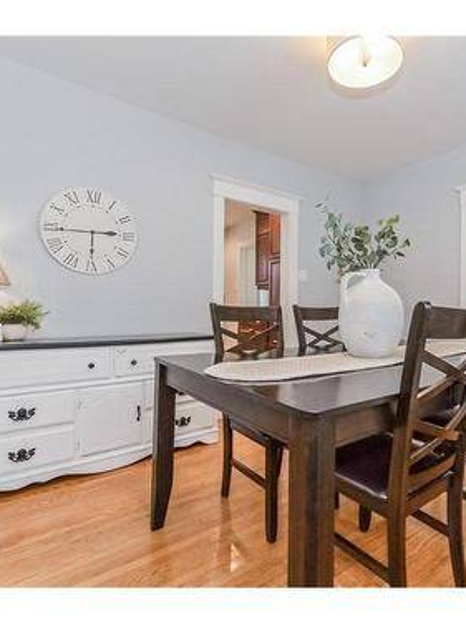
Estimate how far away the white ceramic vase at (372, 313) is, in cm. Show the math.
Endpoints: (372, 268), (372, 358)
Actual span ≈ 37.9 cm
Span in the image = 358 - 268 = 90 px
Focal length ≈ 370 px
Depth = focal length · actual span / span in the image = 370 · 37.9 / 90 = 155.8 cm
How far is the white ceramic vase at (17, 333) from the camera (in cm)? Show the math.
Endpoints: (2, 333), (29, 332)
Actual span ≈ 15.5 cm
Span in the image = √((29 - 2)² + (333 - 332)²) = 27 px
Depth = focal length · actual span / span in the image = 370 · 15.5 / 27 = 212.4 cm
